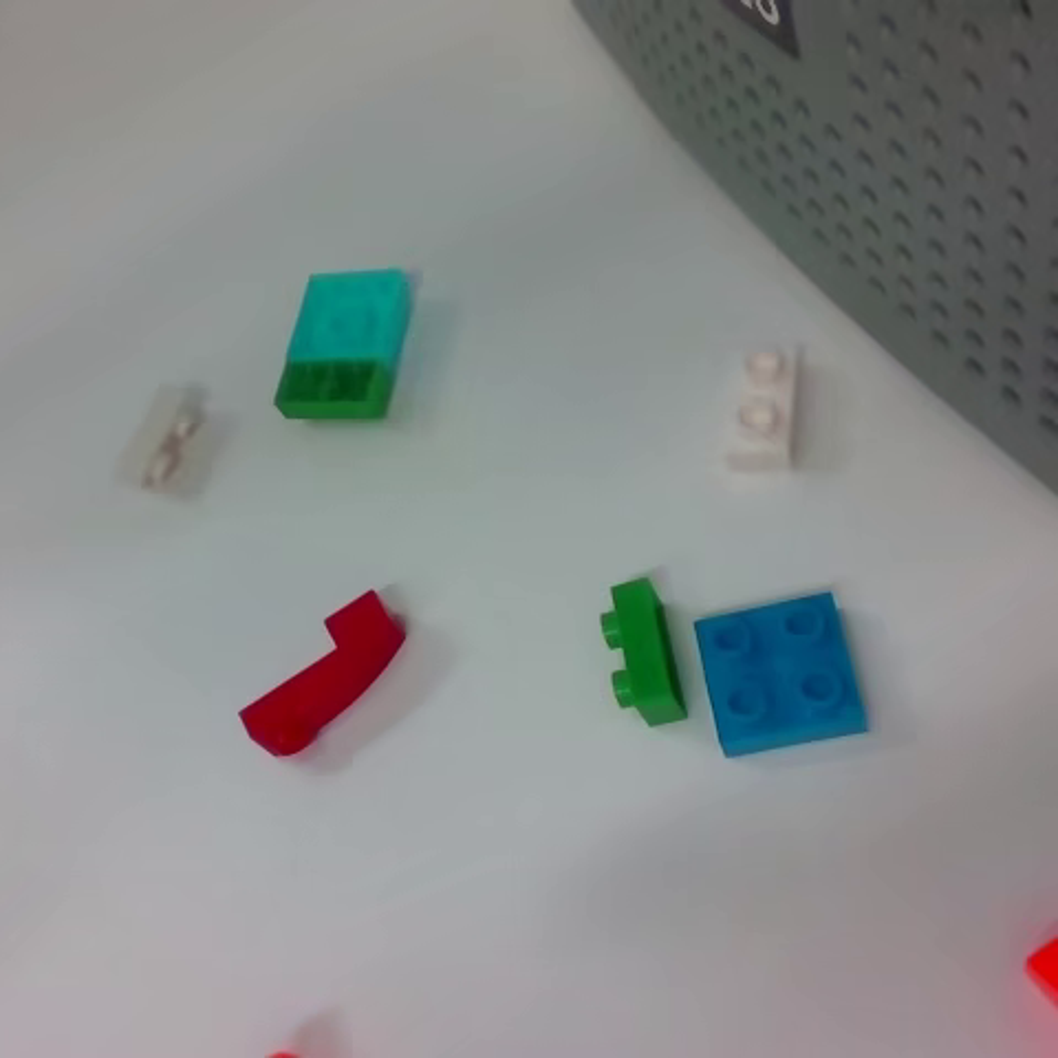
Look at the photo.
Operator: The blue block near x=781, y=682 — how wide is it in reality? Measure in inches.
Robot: 1.2 inches
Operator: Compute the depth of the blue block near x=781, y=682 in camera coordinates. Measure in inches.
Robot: 11.9 inches
